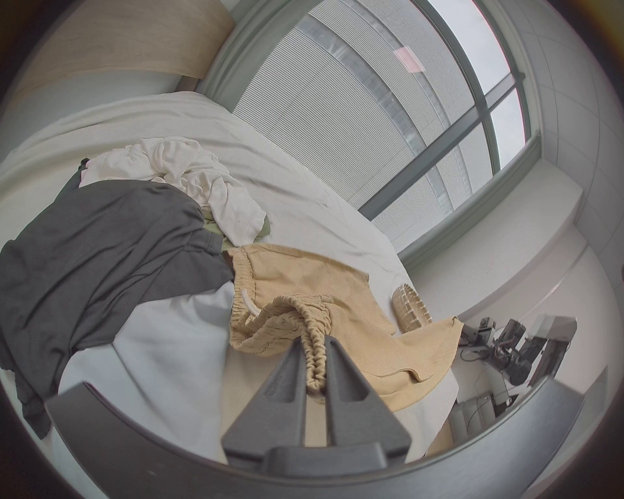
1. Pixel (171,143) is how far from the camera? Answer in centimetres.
~19.9 cm
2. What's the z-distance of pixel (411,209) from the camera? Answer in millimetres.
~1451 mm
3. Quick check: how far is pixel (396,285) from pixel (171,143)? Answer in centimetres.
~98.4 cm
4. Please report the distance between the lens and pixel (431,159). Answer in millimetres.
~1106 mm
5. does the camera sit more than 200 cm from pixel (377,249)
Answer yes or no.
no
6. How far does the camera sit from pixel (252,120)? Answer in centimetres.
~88.9 cm
